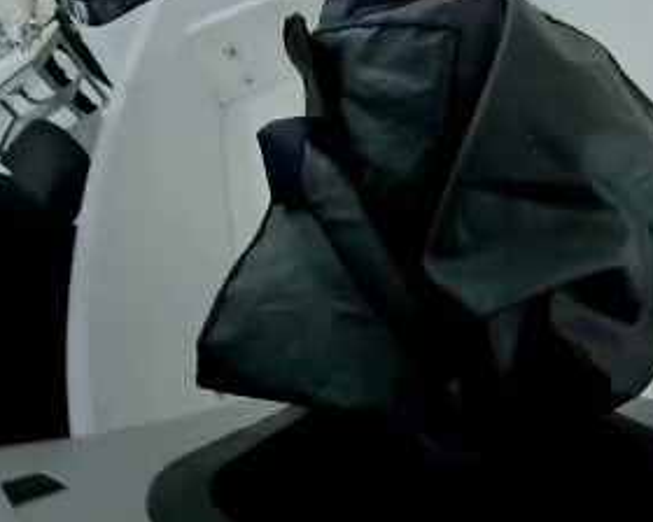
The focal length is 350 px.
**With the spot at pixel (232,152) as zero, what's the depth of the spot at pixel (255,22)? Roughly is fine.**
-47 millimetres

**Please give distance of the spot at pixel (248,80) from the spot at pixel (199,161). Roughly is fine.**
104 millimetres

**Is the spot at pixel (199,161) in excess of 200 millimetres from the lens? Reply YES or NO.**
YES

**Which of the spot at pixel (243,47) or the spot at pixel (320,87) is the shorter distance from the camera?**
the spot at pixel (320,87)

